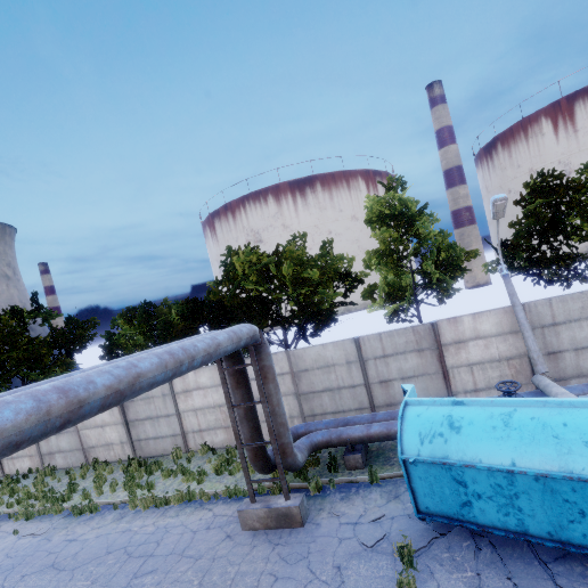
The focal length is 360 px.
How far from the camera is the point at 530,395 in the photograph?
34.9 ft

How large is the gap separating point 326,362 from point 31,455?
55.0ft

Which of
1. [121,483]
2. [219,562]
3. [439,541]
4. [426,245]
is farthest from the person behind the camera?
[426,245]

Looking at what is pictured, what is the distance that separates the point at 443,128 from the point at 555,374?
66.8 meters

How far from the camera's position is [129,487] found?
13.8 metres

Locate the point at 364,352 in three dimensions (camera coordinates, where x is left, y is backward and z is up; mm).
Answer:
(-2713, -13853, -2277)

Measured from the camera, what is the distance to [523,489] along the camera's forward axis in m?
5.99

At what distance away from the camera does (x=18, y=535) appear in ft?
41.1

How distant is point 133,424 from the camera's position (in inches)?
678

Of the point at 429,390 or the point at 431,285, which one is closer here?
the point at 429,390

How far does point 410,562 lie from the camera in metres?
6.79

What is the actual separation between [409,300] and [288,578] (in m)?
14.4

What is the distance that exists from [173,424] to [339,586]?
1161 cm

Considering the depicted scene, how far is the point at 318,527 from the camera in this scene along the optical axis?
8876mm

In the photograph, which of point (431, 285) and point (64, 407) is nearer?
point (64, 407)

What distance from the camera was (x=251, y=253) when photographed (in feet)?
54.1

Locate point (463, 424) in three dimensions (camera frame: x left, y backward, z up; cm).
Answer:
(-334, -696, -257)

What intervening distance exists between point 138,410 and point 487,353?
1522cm

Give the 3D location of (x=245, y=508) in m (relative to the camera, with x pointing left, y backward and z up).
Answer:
(1.27, -9.45, -5.70)

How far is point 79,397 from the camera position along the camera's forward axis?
170 inches

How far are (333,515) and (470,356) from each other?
7.40 meters

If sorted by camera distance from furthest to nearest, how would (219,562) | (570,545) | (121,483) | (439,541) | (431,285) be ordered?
(431,285), (121,483), (219,562), (439,541), (570,545)
